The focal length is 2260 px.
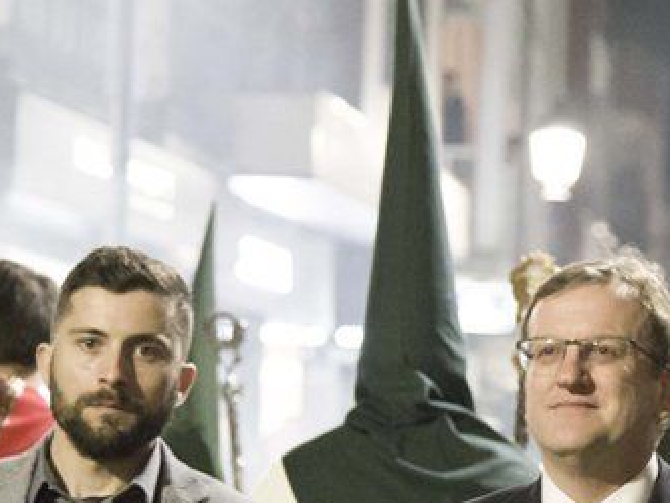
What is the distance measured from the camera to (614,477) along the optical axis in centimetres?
295

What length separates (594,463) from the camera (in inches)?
116

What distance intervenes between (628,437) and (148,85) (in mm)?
12817

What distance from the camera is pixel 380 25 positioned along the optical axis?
1887 cm

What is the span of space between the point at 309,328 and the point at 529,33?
9051mm

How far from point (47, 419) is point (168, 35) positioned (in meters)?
12.0

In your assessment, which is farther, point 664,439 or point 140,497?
point 664,439

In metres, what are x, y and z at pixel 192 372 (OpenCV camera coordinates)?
(-0.21, 0.18, 3.36)

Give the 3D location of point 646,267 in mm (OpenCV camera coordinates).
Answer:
(456, 23, 3295)

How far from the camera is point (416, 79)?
4.84 meters

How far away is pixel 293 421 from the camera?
1700 centimetres

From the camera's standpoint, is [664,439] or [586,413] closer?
[586,413]

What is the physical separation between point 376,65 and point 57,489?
15.8m

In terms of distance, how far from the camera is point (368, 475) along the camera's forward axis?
14.6 feet

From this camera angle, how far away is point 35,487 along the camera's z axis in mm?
3136

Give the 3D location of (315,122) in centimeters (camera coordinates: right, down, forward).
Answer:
(-13, -92, 1615)

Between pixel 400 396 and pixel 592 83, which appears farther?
pixel 592 83

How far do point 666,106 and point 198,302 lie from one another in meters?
32.4

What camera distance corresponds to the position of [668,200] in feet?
128

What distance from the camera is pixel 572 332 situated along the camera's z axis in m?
3.07

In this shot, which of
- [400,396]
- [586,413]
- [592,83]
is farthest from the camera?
[592,83]

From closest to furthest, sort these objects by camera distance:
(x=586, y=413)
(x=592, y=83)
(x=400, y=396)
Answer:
(x=586, y=413) → (x=400, y=396) → (x=592, y=83)

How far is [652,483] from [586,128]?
31839 mm
